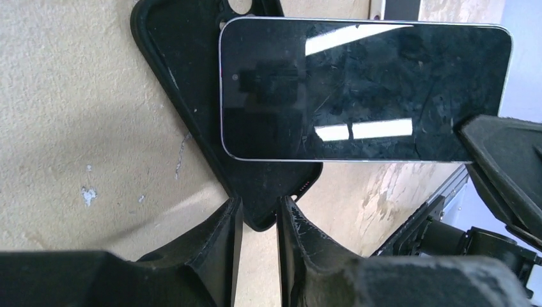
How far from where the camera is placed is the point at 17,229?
0.344 feet

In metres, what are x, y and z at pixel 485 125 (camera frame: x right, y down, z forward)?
(0.107, -0.016, 0.138)

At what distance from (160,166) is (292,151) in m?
0.07

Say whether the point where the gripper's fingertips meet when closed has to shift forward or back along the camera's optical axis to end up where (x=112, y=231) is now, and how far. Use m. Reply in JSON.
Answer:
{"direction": "back", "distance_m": 0.019}

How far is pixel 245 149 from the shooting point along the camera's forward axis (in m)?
0.15

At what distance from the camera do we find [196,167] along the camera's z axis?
5.96 inches

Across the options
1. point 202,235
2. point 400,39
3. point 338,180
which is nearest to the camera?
point 202,235

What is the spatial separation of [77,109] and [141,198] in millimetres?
50

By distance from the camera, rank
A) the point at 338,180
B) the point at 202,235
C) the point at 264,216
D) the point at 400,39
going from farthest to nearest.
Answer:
the point at 338,180 → the point at 264,216 → the point at 400,39 → the point at 202,235

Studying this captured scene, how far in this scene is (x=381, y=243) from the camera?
1.305 feet

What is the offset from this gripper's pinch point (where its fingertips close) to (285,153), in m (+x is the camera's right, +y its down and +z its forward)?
(0.013, -0.026, 0.001)

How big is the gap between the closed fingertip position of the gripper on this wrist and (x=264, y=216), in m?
0.05

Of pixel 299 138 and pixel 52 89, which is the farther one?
pixel 299 138

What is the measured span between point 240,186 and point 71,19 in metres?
0.11

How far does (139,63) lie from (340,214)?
0.754ft

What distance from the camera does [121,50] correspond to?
11.2 cm

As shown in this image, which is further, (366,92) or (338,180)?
(338,180)

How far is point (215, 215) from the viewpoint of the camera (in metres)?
0.11

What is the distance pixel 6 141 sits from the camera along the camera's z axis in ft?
0.31

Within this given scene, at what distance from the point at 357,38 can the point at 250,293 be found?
194mm

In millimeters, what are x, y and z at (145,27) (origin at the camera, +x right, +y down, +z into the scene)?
(-54, -53, 113)

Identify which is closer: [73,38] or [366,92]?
[73,38]

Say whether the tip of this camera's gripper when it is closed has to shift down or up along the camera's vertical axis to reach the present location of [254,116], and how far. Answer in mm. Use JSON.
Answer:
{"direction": "up", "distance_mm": 46}

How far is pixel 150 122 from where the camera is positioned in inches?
5.03

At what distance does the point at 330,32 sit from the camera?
0.439ft

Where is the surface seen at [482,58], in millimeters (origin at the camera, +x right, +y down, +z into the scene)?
(105, -49, 137)

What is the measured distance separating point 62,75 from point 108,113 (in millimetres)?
21
